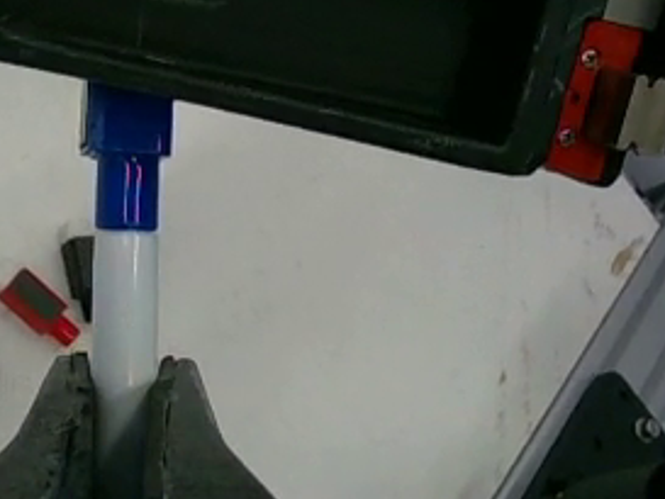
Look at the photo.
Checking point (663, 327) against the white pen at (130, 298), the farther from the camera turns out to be point (663, 327).
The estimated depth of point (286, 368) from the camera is 42.7 cm.
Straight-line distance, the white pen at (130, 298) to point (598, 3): 6.9 cm.
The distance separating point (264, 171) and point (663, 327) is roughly 28.9 cm.
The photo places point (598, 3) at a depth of 12.0 cm.
